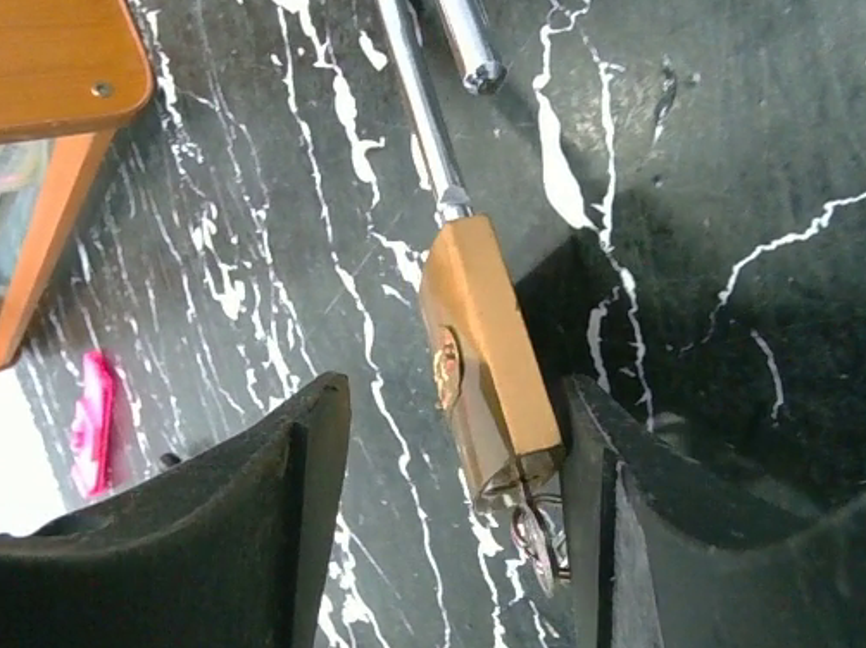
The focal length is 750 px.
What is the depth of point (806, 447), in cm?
12.8
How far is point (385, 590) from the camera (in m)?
0.263
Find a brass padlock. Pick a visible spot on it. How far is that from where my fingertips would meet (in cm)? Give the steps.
Where the fingertips would meet: pixel (449, 389), depth ≈ 14.9 cm
Brass padlock: pixel (485, 366), depth ≈ 12.3 cm
Forward = object depth − fingertip depth = 12.3 − 14.9 = -2.6 cm
Right of the fingertips ≈ 0.7 cm
Down from the fingertips ≈ -0.7 cm
Total distance = √(forward² + right² + down²) = √((-2.6)² + 0.7² + (-0.7)²) = 2.8 cm
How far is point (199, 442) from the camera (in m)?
0.369
